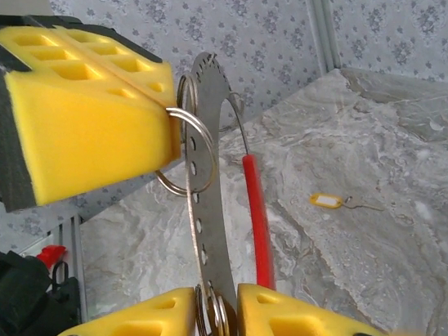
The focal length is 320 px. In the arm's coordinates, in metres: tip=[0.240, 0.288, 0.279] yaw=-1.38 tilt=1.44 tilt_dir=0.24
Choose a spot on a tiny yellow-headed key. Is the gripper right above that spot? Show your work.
Tiny yellow-headed key: at (325, 199)
Spot straight below the gripper: (216, 301)
Offset right in the picture ≈ 0.079 m
Offset up in the picture ≈ 0.312 m
Picture right, in the arm's axes = (cos(yaw), sin(yaw)) = (cos(-1.38), sin(-1.38)) = (0.190, -0.982)
Picture up, in the arm's axes = (-sin(yaw), cos(yaw)) = (0.982, 0.190)
Move = offset right * picture right + offset up * picture up = 0.079 * (0.190, -0.982) + 0.312 * (0.982, 0.190) = (0.321, -0.018) m
Goal = tip + move = (0.240, 0.288) + (0.321, -0.018) = (0.561, 0.270) m
Length of the move = sqrt(0.321^2 + (-0.018)^2) = 0.322 m
Lined up (within 0.02 m)? 0.322 >= 0.02, so no
